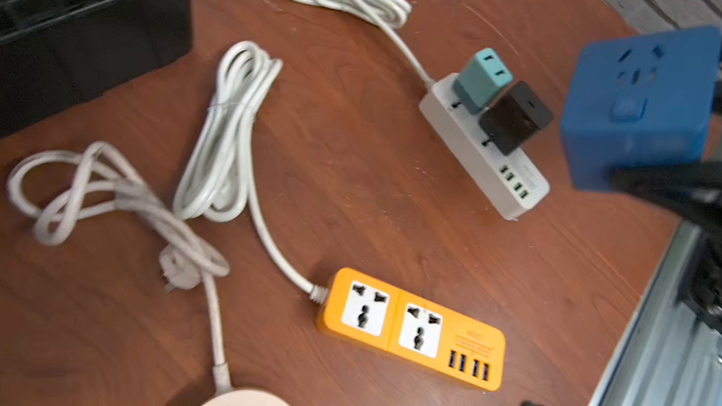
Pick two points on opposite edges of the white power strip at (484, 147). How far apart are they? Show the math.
Physical size ≈ 15.6 cm
Edge pixels: (435, 84), (531, 208)
Apparent size = sqrt((531 - 435)^2 + (208 - 84)^2) = 157 px
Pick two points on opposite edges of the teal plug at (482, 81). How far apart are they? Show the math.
Physical size ≈ 4.0 cm
Edge pixels: (466, 66), (496, 95)
Apparent size = sqrt((496 - 466)^2 + (95 - 66)^2) = 42 px
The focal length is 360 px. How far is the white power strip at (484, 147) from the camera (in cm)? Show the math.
Depth = focal length * physical size / apparent size = 360 * 15.6 / 157 = 35.8 cm
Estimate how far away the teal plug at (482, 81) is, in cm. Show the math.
Depth = focal length * physical size / apparent size = 360 * 4.0 / 42 = 34.3 cm
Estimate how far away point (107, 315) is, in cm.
26.8
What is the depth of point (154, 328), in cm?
27.3
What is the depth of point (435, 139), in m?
0.397
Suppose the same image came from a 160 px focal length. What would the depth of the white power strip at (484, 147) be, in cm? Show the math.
Depth = focal length * physical size / apparent size = 160 * 15.6 / 157 = 15.9 cm
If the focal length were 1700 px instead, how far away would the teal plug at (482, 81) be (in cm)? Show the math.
Depth = focal length * physical size / apparent size = 1700 * 4.0 / 42 = 161.9 cm
